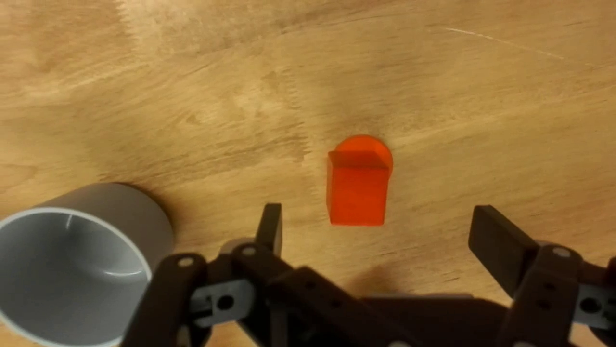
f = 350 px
The breadth of the red block is about 0.030 m.
Between the orange disc and the red block, the one more in the foreground is the red block.
Measured in 3D, the distance from the orange disc at pixel x=363, y=144 to the red block at pixel x=358, y=197 is 0.041 m.
